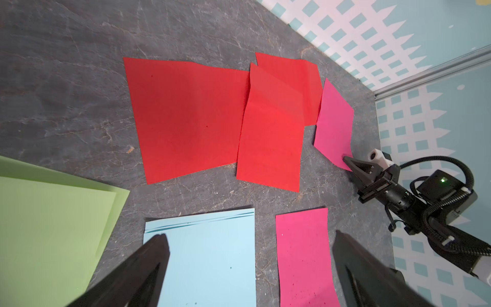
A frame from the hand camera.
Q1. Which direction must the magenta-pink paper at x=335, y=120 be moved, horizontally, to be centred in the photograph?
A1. left

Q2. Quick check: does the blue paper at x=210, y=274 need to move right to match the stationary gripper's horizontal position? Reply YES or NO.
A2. YES.

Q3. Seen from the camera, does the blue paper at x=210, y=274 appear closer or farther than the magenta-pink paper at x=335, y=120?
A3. closer

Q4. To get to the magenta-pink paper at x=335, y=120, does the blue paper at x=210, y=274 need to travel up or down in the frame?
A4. up

